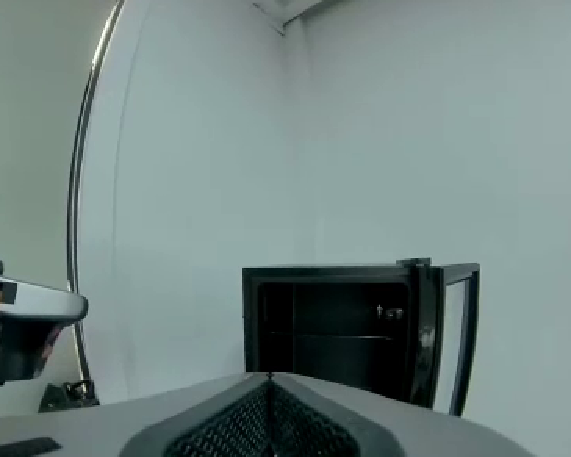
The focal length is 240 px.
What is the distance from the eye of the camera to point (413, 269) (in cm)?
40.4

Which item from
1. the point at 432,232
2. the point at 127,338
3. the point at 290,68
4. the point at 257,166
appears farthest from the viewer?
the point at 290,68

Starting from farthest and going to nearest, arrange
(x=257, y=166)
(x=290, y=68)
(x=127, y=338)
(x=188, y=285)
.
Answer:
(x=290, y=68) > (x=257, y=166) > (x=188, y=285) > (x=127, y=338)

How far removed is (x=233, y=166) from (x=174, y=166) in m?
0.283

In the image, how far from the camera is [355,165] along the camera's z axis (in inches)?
45.68

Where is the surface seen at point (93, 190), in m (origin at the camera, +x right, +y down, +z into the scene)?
(-0.556, -0.129, 0.571)

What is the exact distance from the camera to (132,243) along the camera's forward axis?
0.650m

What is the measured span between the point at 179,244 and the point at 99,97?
1.860 feet

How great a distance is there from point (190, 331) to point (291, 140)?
1.148 metres

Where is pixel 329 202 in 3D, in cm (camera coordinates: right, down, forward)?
(22.6, -13.5, 122.2)

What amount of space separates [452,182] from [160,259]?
46.18 inches

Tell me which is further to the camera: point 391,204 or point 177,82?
point 391,204

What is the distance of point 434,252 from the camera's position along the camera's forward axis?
92.1 centimetres

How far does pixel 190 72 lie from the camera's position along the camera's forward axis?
88.4 centimetres

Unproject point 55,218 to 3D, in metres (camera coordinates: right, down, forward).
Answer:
(-0.796, -0.064, 0.619)

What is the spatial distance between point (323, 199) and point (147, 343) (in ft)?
3.364

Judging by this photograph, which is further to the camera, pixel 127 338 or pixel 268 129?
pixel 268 129

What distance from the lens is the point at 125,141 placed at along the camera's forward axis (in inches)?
26.20

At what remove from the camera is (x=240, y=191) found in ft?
3.377

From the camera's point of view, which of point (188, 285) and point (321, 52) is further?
point (321, 52)

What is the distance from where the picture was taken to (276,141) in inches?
49.73

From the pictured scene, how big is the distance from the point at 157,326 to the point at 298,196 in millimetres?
953

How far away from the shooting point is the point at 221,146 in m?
0.974
